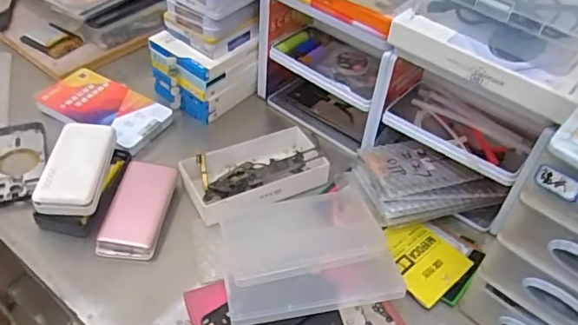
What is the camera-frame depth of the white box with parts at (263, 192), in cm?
69.2
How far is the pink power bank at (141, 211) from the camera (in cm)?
64.5
